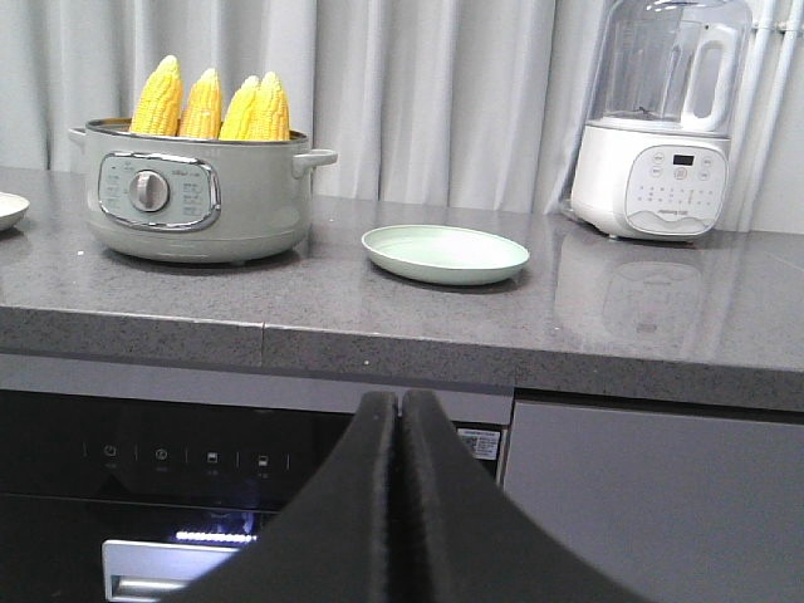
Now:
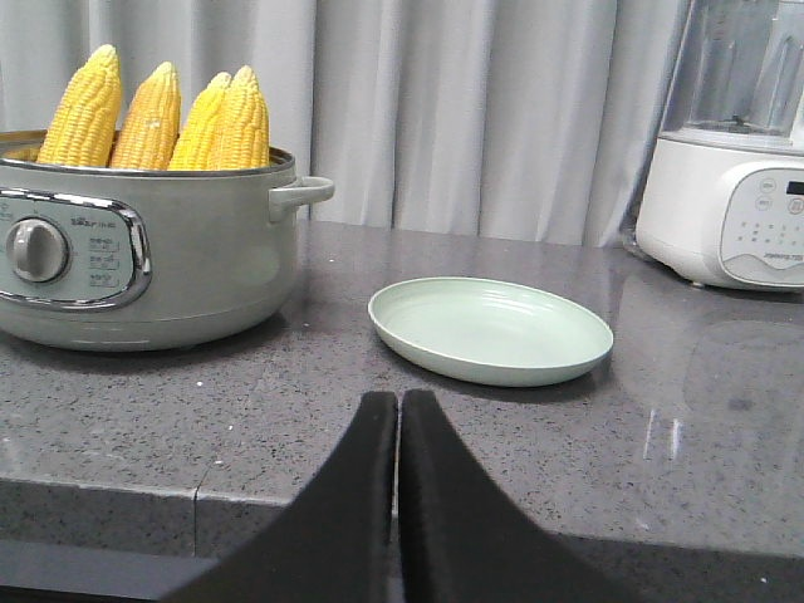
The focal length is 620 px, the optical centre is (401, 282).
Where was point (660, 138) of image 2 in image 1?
[586, 125]
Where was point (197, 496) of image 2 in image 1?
[264, 326]
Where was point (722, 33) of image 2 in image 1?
[631, 43]
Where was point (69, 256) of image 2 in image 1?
[170, 195]
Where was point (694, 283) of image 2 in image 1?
[610, 235]
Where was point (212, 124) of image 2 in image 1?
[248, 113]
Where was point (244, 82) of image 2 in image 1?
[271, 83]
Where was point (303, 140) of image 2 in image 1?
[306, 129]
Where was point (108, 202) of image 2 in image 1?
[193, 160]
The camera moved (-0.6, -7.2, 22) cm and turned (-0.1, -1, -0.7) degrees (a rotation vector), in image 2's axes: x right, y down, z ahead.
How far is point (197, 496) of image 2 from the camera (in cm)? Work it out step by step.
Same point in image 1: (264, 326)
Lens distortion: small
Corrected for the turn = (264, 326) rotated by (0.1, 1, 0.7) degrees = (275, 323)
Disparity in y = 323 - 496 = -173 px
Pixels from centre = 323 - 282 = 41 px
Depth = (focal length * move down - pixels from centre * move ahead) / disparity = (620 * (-7.2) - 41 * 22) / (-173) = (-4464 - 902) / (-173) = -5366 / (-173) = 31.0 cm
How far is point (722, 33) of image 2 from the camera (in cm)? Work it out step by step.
Same point in image 1: (631, 43)
Lens distortion: small
Corrected for the turn = (631, 43) rotated by (0.1, 1, 0.7) degrees = (646, 43)
Disparity in x = 646 - 722 = -76 px
Pixels from centre = 646 - 401 = 245 px
Depth = (focal length * move right - pixels from centre * move ahead) / disparity = (620 * (-0.6) - 245 * 22) / (-76) = (-372 - 5390) / (-76) = -5762 / (-76) = 75.8 cm
